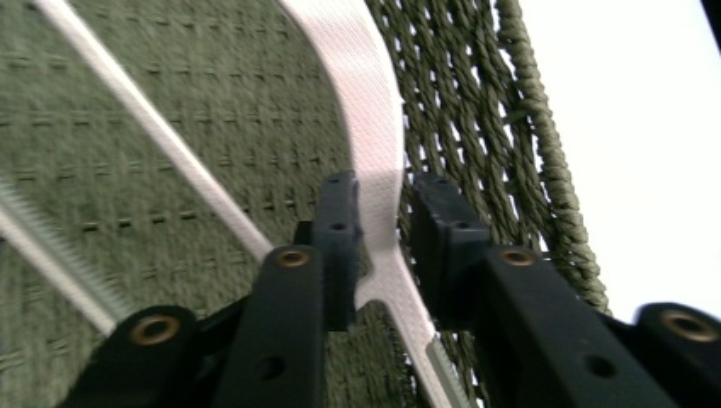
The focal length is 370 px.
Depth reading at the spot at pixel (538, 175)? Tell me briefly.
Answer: Roughly 0.116 m from the viewpoint.
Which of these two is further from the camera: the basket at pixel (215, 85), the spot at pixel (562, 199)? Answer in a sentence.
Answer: That's the basket at pixel (215, 85).
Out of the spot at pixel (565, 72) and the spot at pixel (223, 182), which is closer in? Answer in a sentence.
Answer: That would be the spot at pixel (223, 182).
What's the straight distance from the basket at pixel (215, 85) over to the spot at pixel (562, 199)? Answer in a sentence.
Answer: The distance is about 0.165 m.
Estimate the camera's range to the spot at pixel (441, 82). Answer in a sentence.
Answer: It's roughly 0.149 m from the lens.
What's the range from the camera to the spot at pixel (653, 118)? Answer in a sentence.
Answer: The spot at pixel (653, 118) sits about 0.400 m away.
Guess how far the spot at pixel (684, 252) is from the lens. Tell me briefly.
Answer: Around 0.370 m.
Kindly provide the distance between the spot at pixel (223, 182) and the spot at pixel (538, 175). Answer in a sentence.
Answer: That's roughly 0.136 m.
